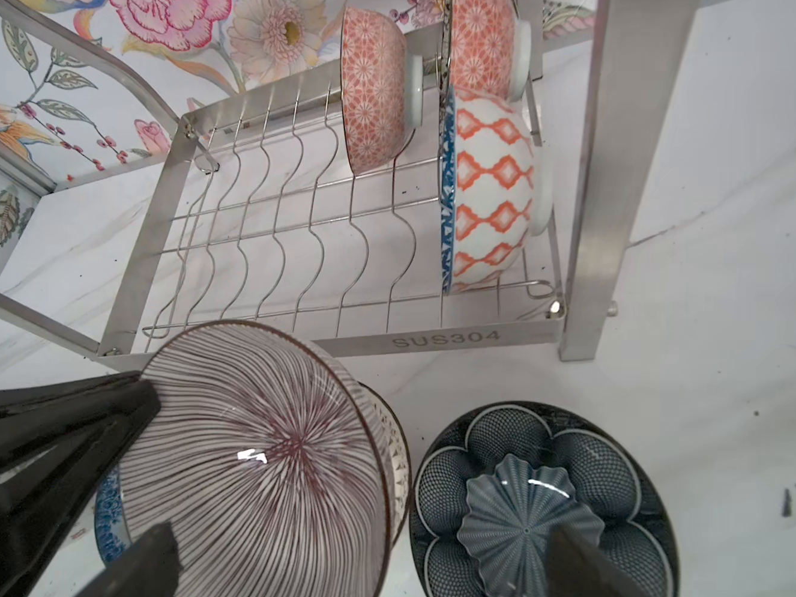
what's the forward distance to the dark bowl near <493, 450> from the fingertips along the tool axis
Give it in millimetres. Return JSON.
Answer:
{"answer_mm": 113}
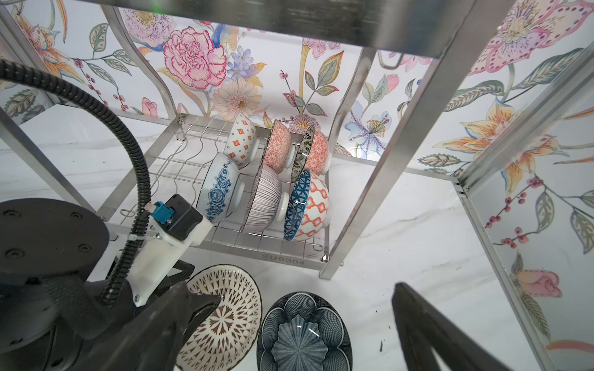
what's the forward distance to the dish rack near <385, 161> from the fingertips along the tool axis
Give it in millimetres. Return JSON.
Answer:
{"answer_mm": 100}
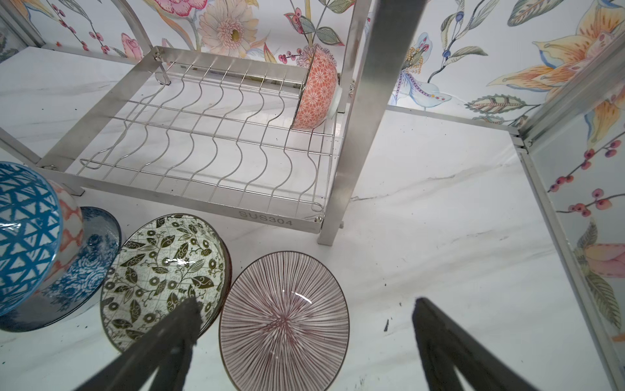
what's the forward distance to the dark blue floral bowl near <88, 267> from the fingertips along the tool axis
Give it in millimetres. Return JSON.
Answer:
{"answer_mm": 139}
